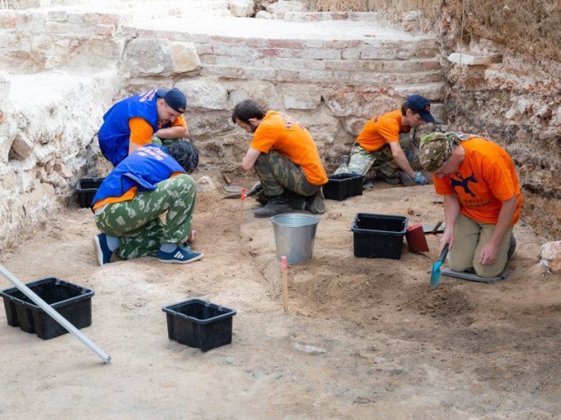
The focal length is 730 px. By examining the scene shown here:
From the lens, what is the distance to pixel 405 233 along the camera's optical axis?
17.8 feet

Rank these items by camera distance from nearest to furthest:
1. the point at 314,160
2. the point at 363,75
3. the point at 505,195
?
the point at 505,195 < the point at 314,160 < the point at 363,75

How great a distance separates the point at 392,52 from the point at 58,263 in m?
4.47

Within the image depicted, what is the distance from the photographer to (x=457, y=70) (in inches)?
292

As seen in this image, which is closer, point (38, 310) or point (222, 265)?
point (38, 310)

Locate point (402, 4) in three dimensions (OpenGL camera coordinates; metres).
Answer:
(1.57, 2.65, -9.40)

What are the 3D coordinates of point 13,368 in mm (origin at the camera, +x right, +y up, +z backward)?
(-1319, -782, -3573)

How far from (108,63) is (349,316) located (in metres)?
4.58

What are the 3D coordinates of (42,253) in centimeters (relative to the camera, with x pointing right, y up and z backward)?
(-175, -32, -534)

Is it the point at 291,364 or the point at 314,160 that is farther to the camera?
the point at 314,160

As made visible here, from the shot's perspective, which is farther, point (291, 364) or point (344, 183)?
point (344, 183)

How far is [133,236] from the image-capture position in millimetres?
5387

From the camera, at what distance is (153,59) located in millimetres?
7856

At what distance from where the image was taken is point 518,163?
605 centimetres

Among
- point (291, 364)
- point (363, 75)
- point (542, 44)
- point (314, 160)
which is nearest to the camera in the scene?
point (291, 364)

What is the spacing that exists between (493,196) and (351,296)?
116cm

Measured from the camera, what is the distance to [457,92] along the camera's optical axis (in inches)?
295

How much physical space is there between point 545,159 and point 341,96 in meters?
2.79

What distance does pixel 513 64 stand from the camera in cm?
627

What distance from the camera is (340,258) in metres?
5.40

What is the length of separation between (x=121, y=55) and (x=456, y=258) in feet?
14.8

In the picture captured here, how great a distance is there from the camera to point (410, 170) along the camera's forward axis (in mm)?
7387

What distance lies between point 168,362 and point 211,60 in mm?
4950
